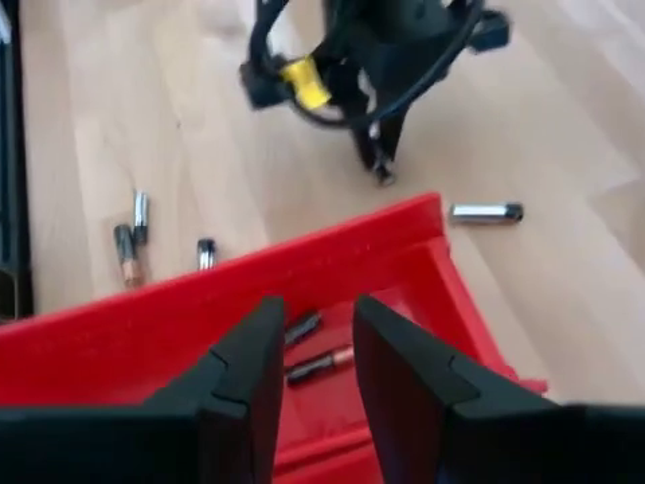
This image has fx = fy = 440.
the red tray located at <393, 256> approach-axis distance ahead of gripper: 0.150 m
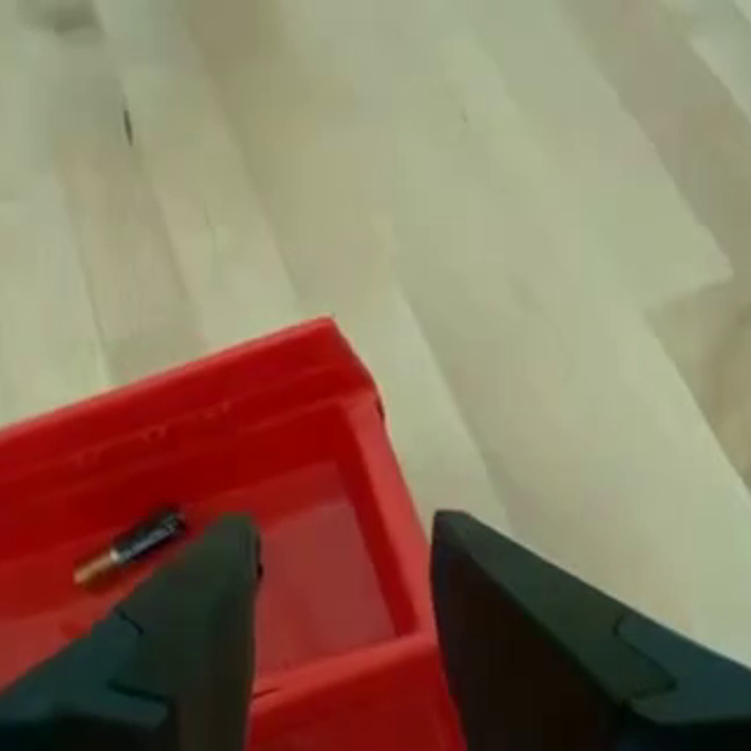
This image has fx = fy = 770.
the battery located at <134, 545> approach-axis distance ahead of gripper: 0.176 m
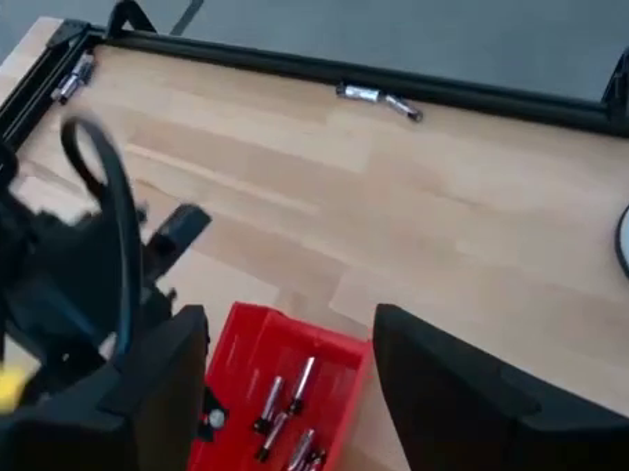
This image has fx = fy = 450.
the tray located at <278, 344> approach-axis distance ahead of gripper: 0.239 m
